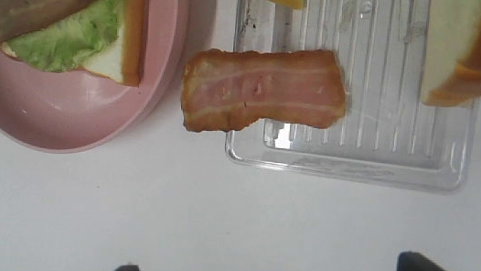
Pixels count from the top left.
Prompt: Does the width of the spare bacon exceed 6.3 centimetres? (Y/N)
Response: N

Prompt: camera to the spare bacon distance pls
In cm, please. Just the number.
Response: 28.8

